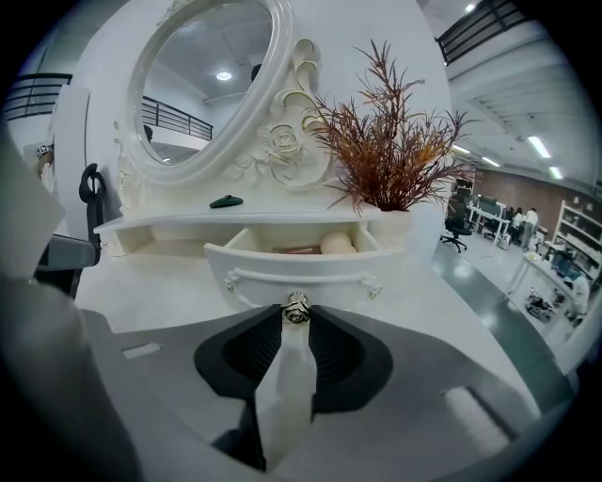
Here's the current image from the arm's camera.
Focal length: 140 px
Question: Is the dried reddish plant at (390, 161) less than 10 centimeters away from where the picture was taken?
Answer: no

Question: Find out if pixel (196, 271) is farther than 40 centimeters from the camera
Answer: no

Question: From the viewpoint of this shot, is pixel (404, 303) under 9 centimeters away?
Answer: no

Question: Compare the depth of pixel (285, 249) and pixel (243, 281). Which is farther?
Answer: pixel (285, 249)

